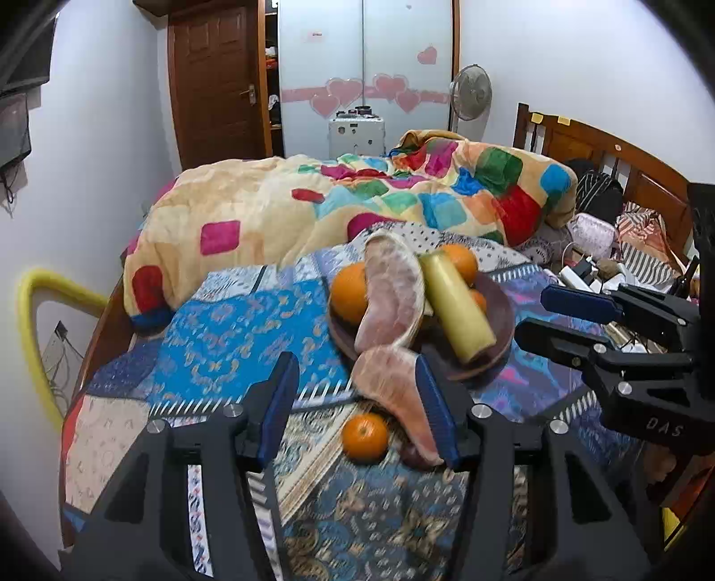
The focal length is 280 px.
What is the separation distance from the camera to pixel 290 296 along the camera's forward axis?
31.4cm

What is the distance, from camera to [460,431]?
0.069m

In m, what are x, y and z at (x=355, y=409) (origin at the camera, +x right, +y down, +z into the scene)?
(-0.002, 0.097, 0.207)

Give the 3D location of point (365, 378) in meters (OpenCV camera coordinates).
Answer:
(0.005, 0.067, 0.198)

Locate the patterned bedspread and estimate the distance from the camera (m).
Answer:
(250,331), 0.276 m

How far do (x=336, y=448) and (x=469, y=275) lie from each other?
213mm

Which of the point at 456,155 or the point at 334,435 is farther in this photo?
the point at 456,155

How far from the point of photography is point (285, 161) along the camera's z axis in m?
0.876

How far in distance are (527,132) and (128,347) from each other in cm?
207.8

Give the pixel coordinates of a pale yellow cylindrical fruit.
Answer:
[456, 309]

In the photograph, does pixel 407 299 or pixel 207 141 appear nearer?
pixel 407 299

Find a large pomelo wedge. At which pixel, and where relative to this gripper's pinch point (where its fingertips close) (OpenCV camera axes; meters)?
(393,290), offset (0.029, -0.033, 0.094)

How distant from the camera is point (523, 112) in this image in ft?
3.930

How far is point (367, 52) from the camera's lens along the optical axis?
1446 millimetres

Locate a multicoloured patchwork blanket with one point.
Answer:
(357, 200)

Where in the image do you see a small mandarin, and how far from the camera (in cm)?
(365, 437), 16.3 cm

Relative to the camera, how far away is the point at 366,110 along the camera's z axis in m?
1.551

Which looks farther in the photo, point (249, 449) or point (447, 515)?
point (447, 515)

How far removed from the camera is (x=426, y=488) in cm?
14.9

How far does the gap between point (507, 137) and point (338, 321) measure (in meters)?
1.883

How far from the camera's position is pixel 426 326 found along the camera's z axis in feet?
0.874

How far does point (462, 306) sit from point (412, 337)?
5.0 centimetres
